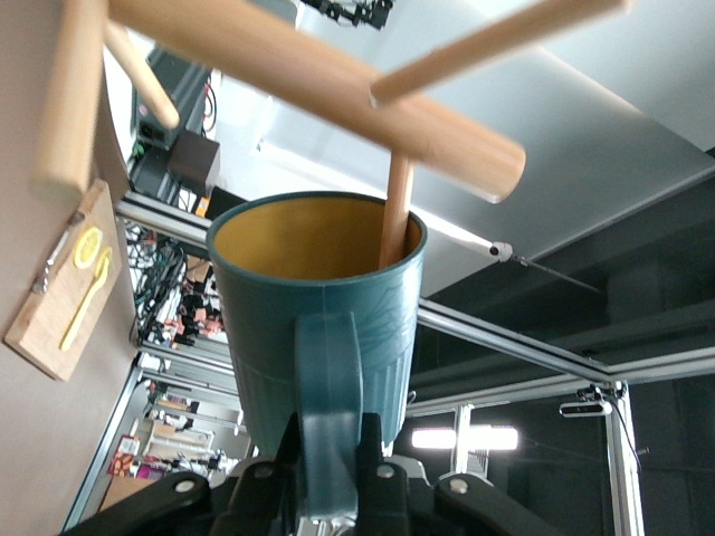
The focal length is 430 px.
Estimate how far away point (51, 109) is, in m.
0.130
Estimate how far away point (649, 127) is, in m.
2.730
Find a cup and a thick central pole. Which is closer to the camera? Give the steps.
Cup: pixel (315, 325), depth ≈ 12.7 cm
Thick central pole: pixel (325, 84), depth ≈ 15.9 cm
Compare the depths: 12.7 < 15.9
Closer: cup
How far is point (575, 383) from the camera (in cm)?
115.2
